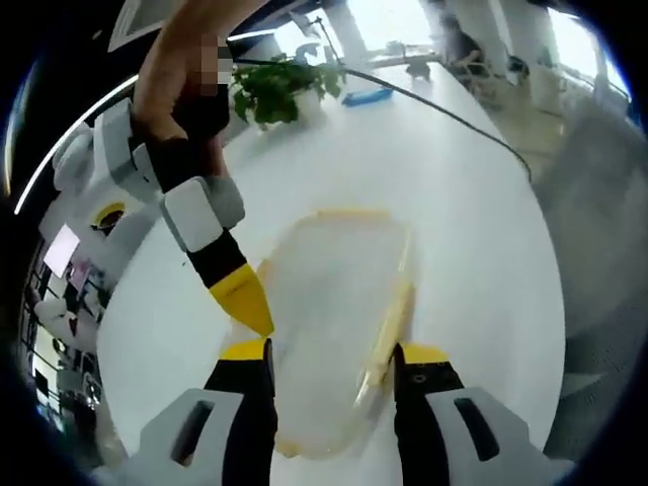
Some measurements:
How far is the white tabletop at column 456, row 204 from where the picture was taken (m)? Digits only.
0.222
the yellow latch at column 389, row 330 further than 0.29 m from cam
no
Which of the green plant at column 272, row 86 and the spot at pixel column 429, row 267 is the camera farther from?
green plant at column 272, row 86
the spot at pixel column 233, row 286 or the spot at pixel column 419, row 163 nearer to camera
spot at pixel column 233, row 286
